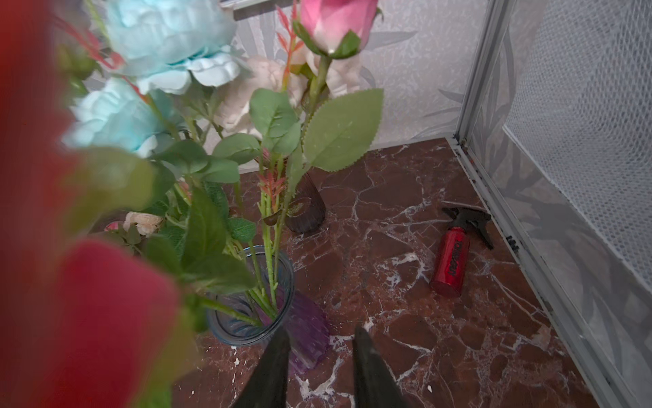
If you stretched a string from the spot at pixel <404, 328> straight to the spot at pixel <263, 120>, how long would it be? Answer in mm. 384mm
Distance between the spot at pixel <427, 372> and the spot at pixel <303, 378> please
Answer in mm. 193mm
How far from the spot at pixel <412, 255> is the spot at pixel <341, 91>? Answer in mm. 369mm
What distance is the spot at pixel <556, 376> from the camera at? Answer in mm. 316mm
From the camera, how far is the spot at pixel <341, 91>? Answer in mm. 189mm
